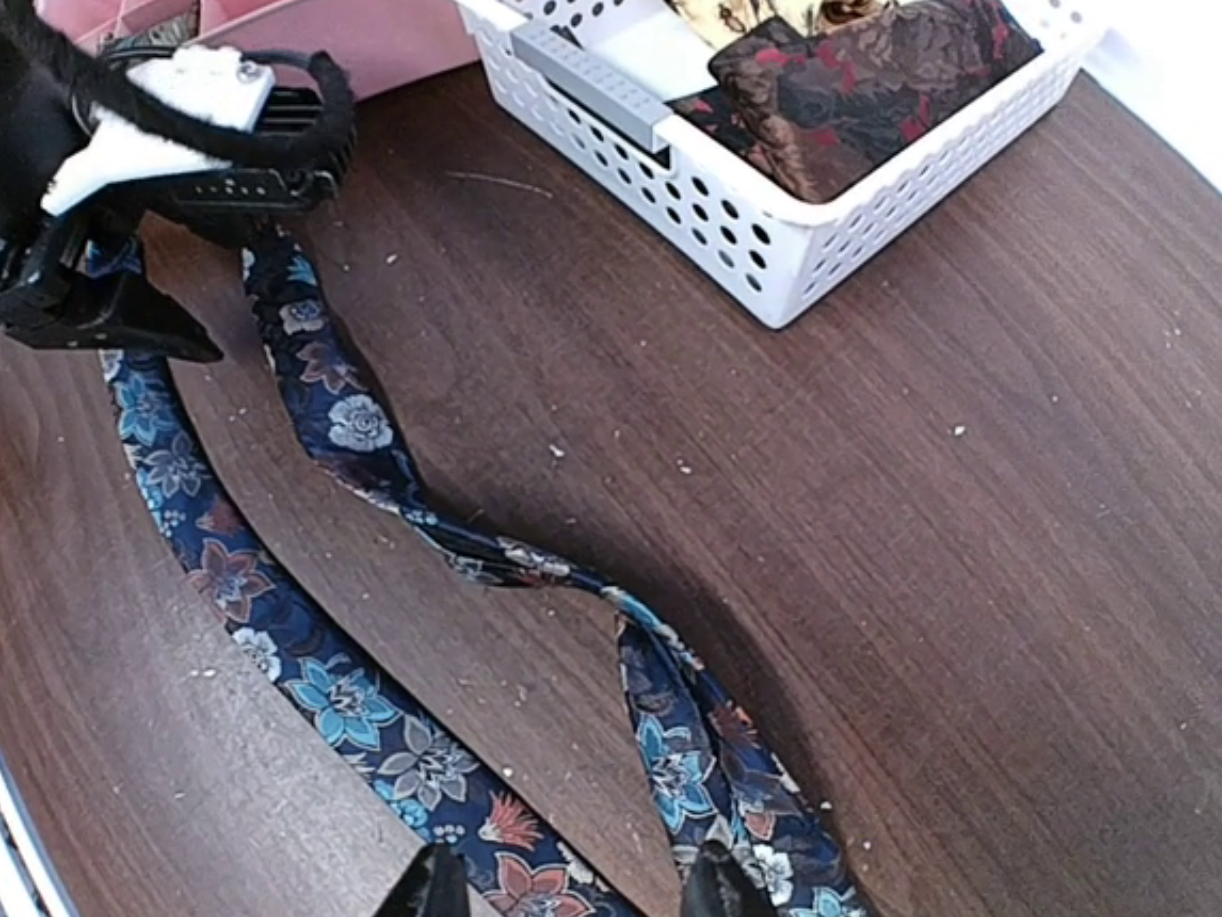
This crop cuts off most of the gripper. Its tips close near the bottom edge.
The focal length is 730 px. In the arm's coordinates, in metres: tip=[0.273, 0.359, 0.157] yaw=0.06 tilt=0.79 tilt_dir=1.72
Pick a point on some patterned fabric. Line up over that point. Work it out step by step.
Patterned fabric: pixel (724, 790)
Spot straight below the gripper: (612, 807)
Error right in the image ≈ 0.037 m
Error up in the image ≈ 0.005 m
Image right, in the arm's axes = (cos(yaw), sin(yaw)) = (cos(0.06), sin(0.06)) = (0.998, 0.060)
Image up, in the arm's axes = (-sin(yaw), cos(yaw)) = (-0.060, 0.998)
Move = error right * image right + error up * image up = 0.037 * (0.998, 0.060) + 0.005 * (-0.060, 0.998) = (0.037, 0.007) m
New position = tip + move = (0.273, 0.359) + (0.037, 0.007) = (0.310, 0.366) m
Length of the move = sqrt(0.037^2 + 0.007^2) = 0.038 m
Already lined up (within 0.02 m)? 0.038 >= 0.02, so no
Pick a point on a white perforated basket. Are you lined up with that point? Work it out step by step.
White perforated basket: pixel (775, 248)
Spot straight below the gripper: (612, 807)
Error right in the image ≈ 0.065 m
Error up in the image ≈ 0.174 m
Image right, in the arm's axes = (cos(yaw), sin(yaw)) = (cos(0.06), sin(0.06)) = (0.998, 0.060)
Image up, in the arm's axes = (-sin(yaw), cos(yaw)) = (-0.060, 0.998)
Move = error right * image right + error up * image up = 0.065 * (0.998, 0.060) + 0.174 * (-0.060, 0.998) = (0.054, 0.178) m
New position = tip + move = (0.273, 0.359) + (0.054, 0.178) = (0.327, 0.537) m
Length of the move = sqrt(0.054^2 + 0.178^2) = 0.186 m
Lined up (within 0.02 m)? 0.186 >= 0.02, so no
